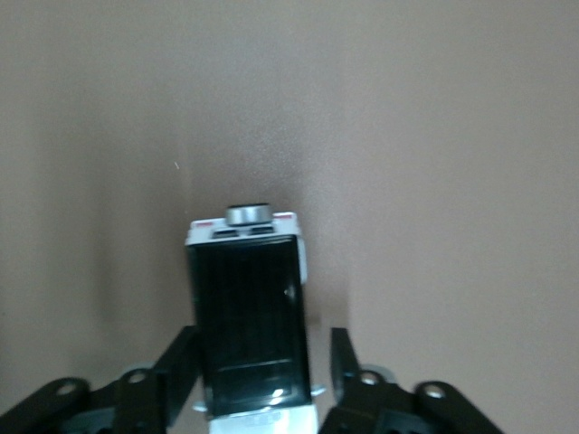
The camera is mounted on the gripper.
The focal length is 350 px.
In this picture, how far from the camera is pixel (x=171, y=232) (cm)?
The camera is 17.4 centimetres from pixel (x=171, y=232).
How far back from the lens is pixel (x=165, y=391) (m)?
It's 0.116 metres away.
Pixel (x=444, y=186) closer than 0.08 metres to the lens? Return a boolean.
false
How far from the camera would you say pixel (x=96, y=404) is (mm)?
It's 106 millimetres away.
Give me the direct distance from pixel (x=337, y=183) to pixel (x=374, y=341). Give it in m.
Estimated: 0.089 metres.
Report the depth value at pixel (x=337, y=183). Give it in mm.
The camera is 182 millimetres from pixel (x=337, y=183).
